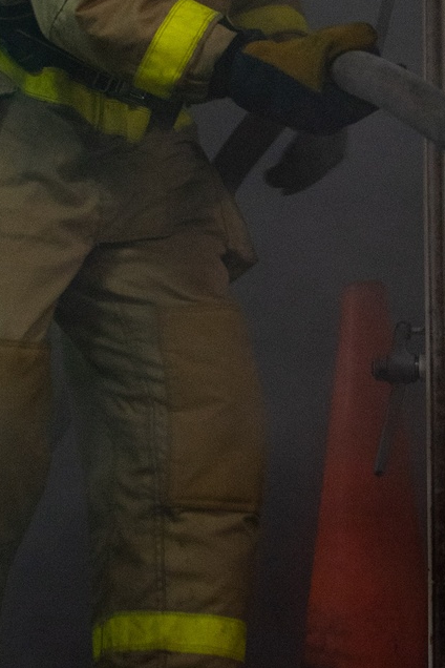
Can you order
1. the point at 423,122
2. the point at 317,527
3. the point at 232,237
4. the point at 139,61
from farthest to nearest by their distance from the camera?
the point at 317,527, the point at 232,237, the point at 139,61, the point at 423,122

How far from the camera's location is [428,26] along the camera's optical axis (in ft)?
8.07

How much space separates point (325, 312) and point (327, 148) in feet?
2.97

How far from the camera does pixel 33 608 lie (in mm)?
3562

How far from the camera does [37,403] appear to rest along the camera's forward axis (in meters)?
2.47

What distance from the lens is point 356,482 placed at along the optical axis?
312cm

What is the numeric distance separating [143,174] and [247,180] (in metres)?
1.18

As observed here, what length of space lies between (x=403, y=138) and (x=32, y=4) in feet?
5.18

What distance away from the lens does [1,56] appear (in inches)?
100

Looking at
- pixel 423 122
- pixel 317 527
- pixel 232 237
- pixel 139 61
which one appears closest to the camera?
pixel 423 122

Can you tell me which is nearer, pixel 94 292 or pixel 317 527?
pixel 94 292

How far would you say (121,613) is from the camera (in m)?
2.50

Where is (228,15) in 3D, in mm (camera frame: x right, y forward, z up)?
(10, 2834, 592)

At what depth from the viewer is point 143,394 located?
8.48 feet

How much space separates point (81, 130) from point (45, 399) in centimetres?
46

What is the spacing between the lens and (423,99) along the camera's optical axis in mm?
1950

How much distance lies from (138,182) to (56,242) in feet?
0.64

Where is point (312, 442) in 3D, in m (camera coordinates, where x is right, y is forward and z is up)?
(0.21, 3.69, -0.26)

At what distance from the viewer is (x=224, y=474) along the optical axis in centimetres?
253

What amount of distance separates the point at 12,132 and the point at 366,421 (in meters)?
1.07

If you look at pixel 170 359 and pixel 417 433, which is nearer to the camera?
pixel 170 359

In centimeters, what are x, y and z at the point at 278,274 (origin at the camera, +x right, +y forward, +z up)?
(14, 377, 15)
